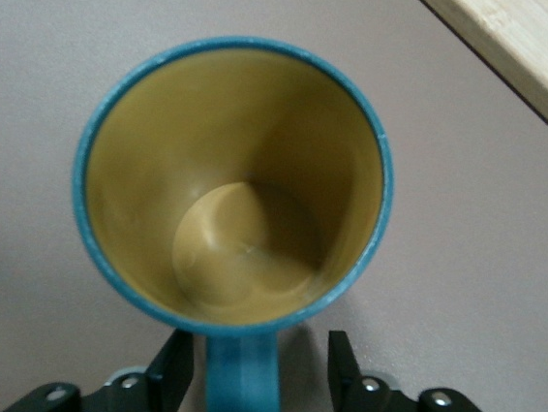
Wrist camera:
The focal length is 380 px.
**How far does the spot at pixel [412, 349] lie from the point of view of this shot?**
17.3 cm.

**Is it the case that the spot at pixel [270, 269] lies farther from the camera than the spot at pixel [398, 146]?**
Nope.

**depth of the spot at pixel [140, 272]**
11.5 cm.

**How far does the spot at pixel [365, 101] lie from the point of view of this shot?**
10.3 cm.

